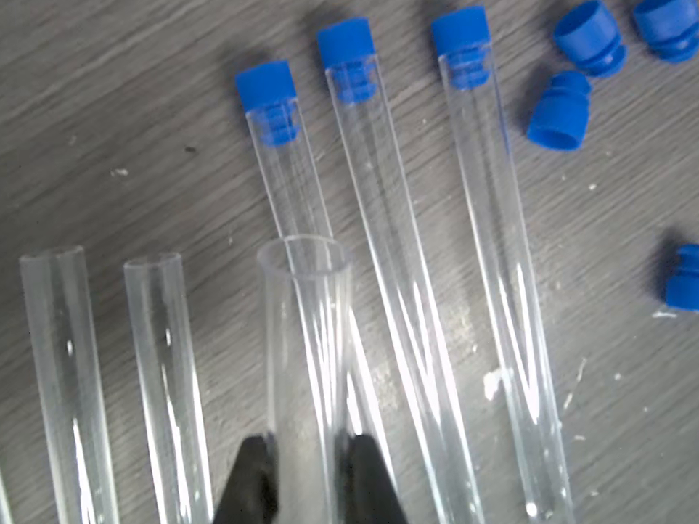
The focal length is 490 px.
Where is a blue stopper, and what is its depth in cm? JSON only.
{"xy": [588, 32], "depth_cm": 14.1}
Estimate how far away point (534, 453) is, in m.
0.160
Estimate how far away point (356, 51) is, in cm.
13.1
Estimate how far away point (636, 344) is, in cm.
16.6
